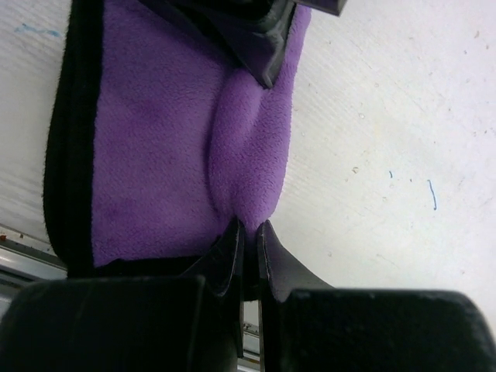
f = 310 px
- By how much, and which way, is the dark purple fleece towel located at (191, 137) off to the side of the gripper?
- Best guess: 1.1 in left.
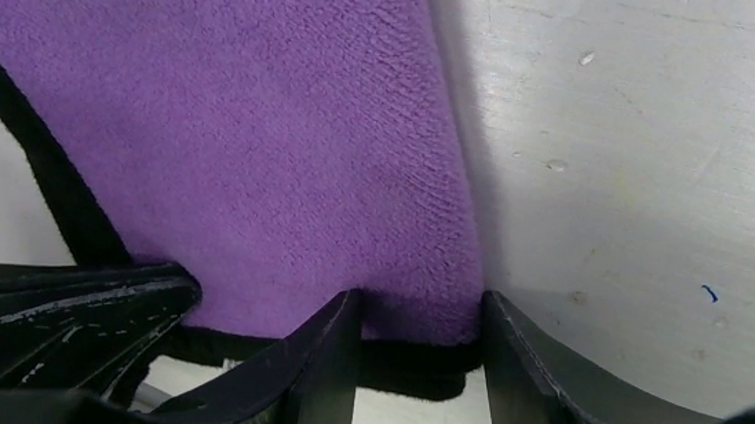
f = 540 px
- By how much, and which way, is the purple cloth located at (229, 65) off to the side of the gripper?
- Best guess: 1.9 in left.
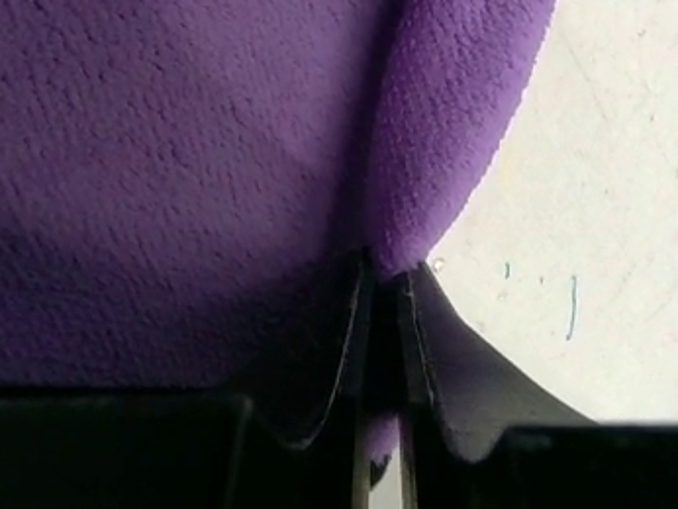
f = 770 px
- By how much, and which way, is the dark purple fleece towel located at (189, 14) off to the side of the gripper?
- Best guess: 1.3 in left.
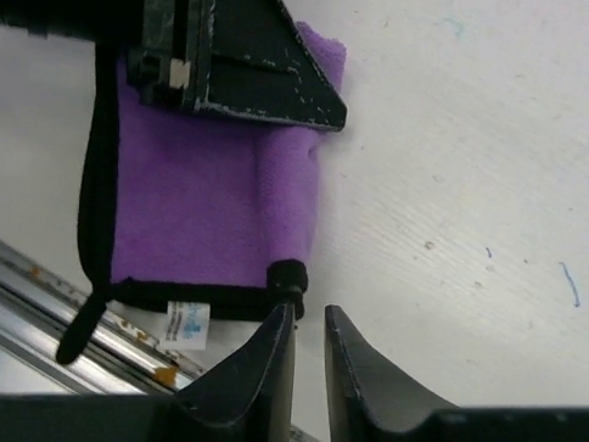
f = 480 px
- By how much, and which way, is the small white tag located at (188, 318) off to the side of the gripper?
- Best guess: 2.2 in left.
